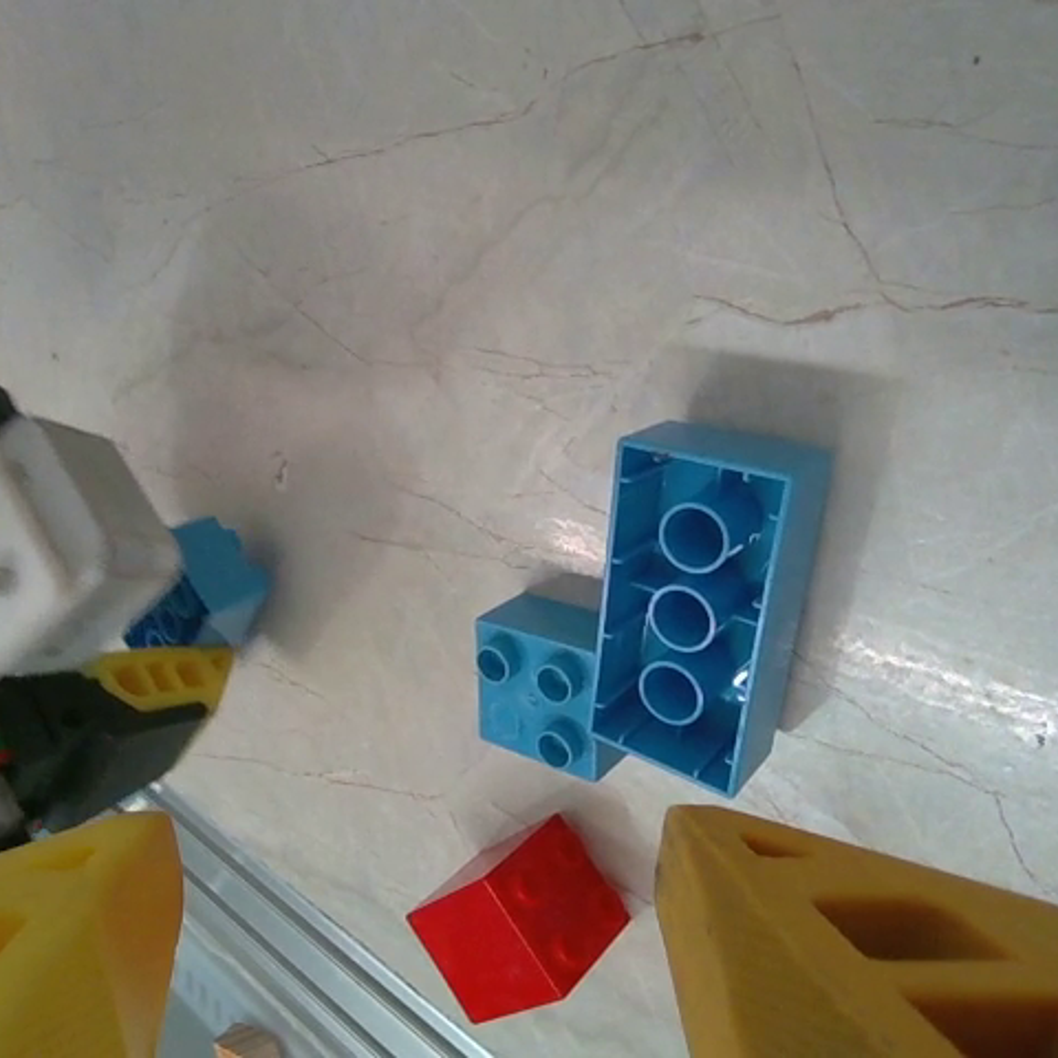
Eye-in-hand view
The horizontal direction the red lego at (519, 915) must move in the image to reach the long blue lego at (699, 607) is right.
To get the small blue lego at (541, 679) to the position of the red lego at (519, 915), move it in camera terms 0.00 metres left, 0.06 metres down and 0.02 metres forward.
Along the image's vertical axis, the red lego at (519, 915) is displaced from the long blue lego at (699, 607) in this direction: down.
